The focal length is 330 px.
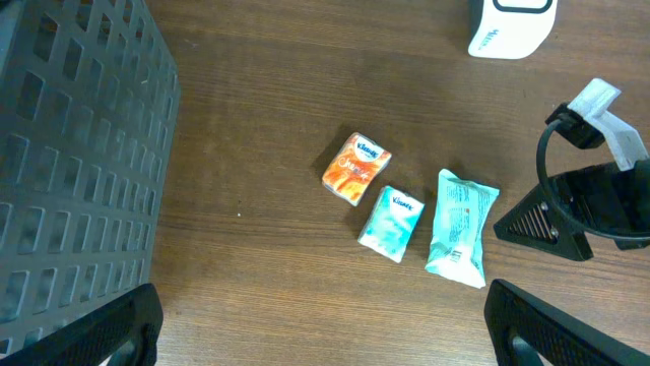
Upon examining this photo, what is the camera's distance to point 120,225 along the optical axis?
303 mm

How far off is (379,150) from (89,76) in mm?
290

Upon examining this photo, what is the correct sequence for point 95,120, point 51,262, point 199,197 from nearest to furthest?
1. point 51,262
2. point 95,120
3. point 199,197

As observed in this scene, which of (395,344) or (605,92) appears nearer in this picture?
(605,92)

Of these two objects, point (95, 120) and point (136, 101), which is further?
point (136, 101)

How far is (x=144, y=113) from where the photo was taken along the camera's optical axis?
32.9cm

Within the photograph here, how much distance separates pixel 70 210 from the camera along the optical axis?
227mm

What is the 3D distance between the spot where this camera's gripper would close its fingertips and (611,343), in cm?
6.4

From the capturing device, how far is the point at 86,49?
0.226 metres

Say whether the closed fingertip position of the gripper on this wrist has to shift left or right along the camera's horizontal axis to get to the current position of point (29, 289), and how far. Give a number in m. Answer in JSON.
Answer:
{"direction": "left", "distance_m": 0.178}

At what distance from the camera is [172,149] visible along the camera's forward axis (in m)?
0.421

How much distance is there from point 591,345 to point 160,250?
420 millimetres

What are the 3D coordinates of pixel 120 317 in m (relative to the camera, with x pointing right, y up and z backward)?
(-0.049, -0.032, -0.077)

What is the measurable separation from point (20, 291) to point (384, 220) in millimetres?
310

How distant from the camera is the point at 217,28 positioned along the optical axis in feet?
1.502

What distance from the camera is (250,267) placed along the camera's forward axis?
1.295ft

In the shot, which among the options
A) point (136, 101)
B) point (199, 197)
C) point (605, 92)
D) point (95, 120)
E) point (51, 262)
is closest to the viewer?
point (51, 262)

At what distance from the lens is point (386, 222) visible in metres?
0.379

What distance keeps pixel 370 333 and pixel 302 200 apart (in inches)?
6.95

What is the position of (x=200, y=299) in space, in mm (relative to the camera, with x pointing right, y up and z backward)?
(-147, -135, -386)

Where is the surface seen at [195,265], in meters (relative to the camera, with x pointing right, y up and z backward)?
(-0.156, -0.098, -0.393)

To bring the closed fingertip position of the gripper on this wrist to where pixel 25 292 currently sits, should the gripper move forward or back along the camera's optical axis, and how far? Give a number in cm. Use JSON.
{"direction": "forward", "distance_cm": 10.0}

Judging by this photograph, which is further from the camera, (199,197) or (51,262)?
(199,197)

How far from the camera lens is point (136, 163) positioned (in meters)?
0.326

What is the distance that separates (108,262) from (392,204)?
0.950 feet

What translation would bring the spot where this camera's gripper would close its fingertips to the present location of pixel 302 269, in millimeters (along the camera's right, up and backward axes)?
(-28, -69, -301)
